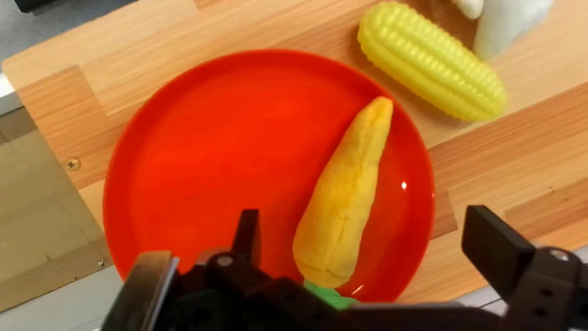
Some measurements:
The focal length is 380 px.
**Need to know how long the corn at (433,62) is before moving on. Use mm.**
92 millimeters.

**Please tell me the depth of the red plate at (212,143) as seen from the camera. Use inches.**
9 inches.

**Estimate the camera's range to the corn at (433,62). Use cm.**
19 centimeters.

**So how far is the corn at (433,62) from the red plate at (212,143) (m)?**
0.13 meters.

